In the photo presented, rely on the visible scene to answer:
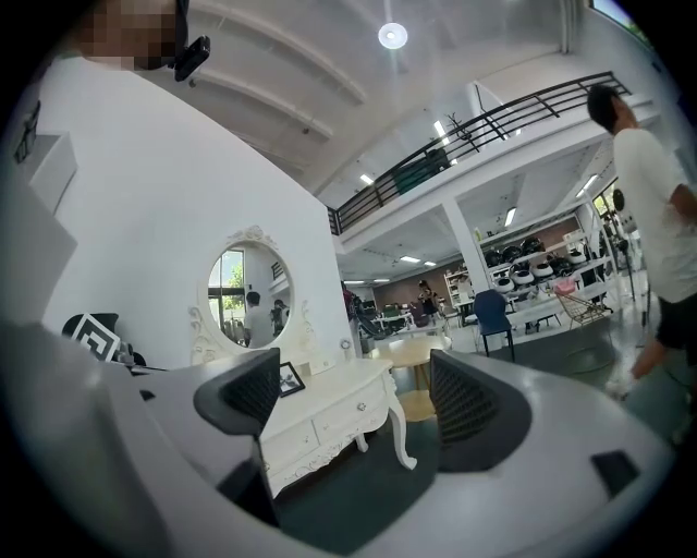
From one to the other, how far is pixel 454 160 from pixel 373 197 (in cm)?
191.1

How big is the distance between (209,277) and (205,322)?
208 millimetres

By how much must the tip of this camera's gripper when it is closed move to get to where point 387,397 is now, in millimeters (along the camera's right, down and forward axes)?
(172, 539, 552)

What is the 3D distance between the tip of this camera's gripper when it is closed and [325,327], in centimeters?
100.9

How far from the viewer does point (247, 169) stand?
3.096ft

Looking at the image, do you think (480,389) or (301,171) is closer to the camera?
(480,389)

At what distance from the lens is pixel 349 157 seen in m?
3.832

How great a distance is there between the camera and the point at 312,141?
3.867 metres

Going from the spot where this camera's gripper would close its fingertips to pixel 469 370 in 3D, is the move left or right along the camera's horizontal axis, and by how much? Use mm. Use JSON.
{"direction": "right", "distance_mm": 55}

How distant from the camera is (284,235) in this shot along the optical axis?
3.373ft

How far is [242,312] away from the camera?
29.09 inches

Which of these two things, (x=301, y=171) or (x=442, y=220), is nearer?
(x=442, y=220)

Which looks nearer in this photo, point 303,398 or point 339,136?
point 303,398

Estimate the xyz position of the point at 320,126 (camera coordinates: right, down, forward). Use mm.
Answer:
(-839, -3874, 3484)

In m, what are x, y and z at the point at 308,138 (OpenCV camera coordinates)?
(-1.221, -3.745, 3.781)

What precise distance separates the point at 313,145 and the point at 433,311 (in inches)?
209.80

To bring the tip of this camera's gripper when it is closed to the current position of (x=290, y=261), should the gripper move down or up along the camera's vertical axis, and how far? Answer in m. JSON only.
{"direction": "up", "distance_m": 0.125}

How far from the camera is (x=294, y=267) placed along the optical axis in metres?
1.012

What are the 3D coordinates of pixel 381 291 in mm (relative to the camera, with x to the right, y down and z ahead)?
(1182, 769, 6466)

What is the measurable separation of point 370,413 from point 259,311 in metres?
0.738

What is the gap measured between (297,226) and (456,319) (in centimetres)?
572.8

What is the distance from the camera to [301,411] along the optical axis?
1.373 ft

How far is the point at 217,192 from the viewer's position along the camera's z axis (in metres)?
0.739

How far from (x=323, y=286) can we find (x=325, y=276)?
80 millimetres

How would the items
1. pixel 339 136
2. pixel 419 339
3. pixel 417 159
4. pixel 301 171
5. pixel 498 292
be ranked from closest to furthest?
pixel 419 339
pixel 498 292
pixel 417 159
pixel 339 136
pixel 301 171

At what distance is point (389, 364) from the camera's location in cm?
73.9

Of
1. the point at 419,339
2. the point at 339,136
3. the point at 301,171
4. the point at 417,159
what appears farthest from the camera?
the point at 301,171
